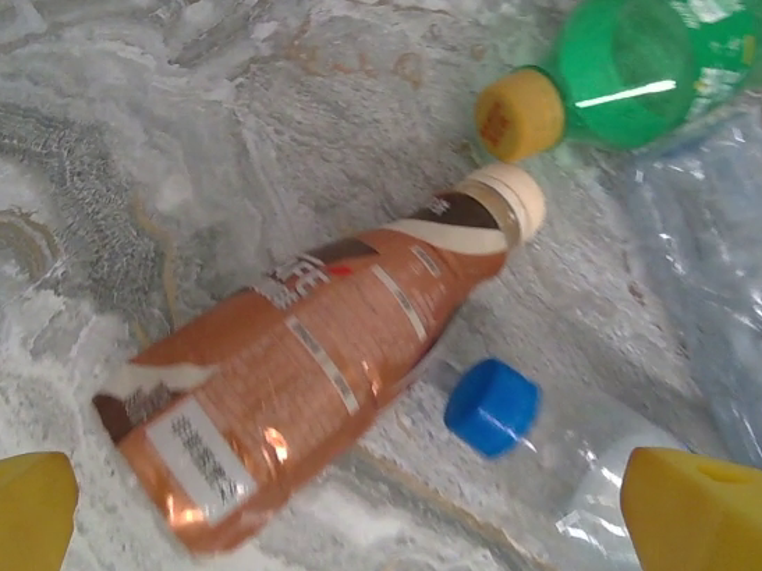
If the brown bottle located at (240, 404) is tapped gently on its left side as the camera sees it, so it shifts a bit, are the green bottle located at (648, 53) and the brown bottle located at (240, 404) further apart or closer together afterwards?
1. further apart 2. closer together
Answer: 2
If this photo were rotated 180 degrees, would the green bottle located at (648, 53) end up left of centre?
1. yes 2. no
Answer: 1
